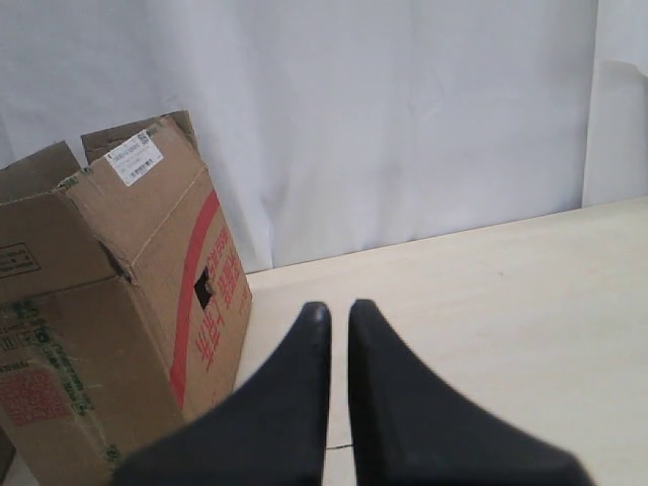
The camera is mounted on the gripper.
Report the depth value at pixel (207, 108).
(1) 62.3 cm
(2) 33.6 cm
(3) 18.2 cm
(4) 115.4 cm
-> 1
Report the depth value at pixel (376, 179).
(1) 99.2 cm
(2) 66.6 cm
-> 2
Report the depth value at pixel (613, 129).
(1) 132.7 cm
(2) 29.8 cm
(3) 14.1 cm
(4) 62.9 cm
-> 4
Report the depth value at pixel (585, 212).
(1) 65.7 cm
(2) 29.6 cm
(3) 44.1 cm
-> 1
Report the depth value at pixel (511, 140).
(1) 32.0 cm
(2) 15.9 cm
(3) 64.4 cm
(4) 7.9 cm
-> 3
Report the depth value at pixel (132, 116).
(1) 63.3 cm
(2) 138.8 cm
-> 1
